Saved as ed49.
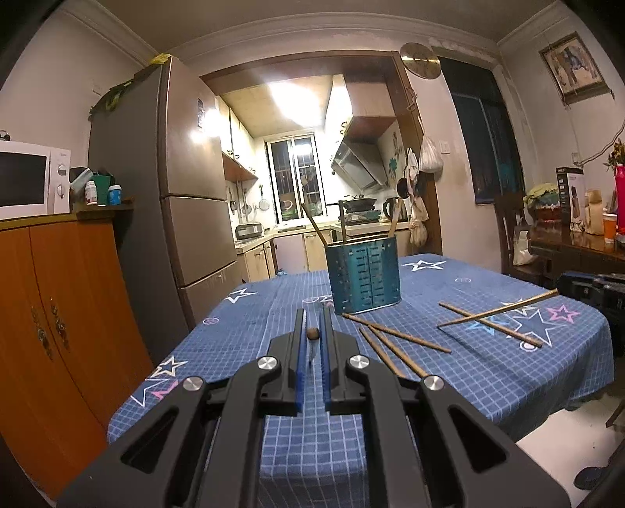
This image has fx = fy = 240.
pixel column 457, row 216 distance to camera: 144 centimeters
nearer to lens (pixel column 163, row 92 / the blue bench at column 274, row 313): the blue bench at column 274, row 313
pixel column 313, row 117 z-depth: 296 centimeters
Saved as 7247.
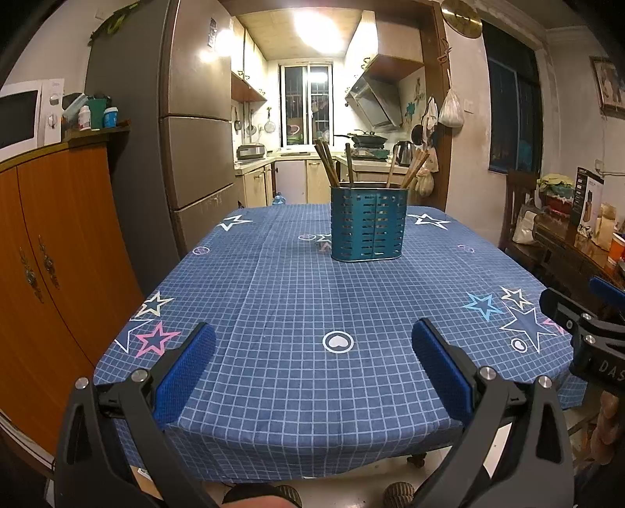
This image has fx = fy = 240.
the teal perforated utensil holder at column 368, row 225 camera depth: 43 centimeters
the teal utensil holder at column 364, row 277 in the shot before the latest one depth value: 46 centimeters
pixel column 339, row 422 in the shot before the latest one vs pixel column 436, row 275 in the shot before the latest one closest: pixel column 339, row 422 in the shot before the latest one
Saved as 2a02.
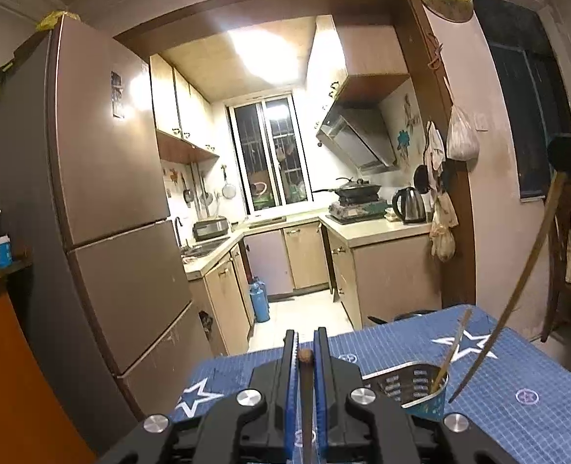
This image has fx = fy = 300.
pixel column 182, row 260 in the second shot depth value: 48 centimeters
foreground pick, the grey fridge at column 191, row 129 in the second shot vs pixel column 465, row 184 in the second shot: the grey fridge at column 191, row 129 in the second shot
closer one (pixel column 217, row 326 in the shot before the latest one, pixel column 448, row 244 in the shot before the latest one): pixel column 217, row 326 in the shot before the latest one
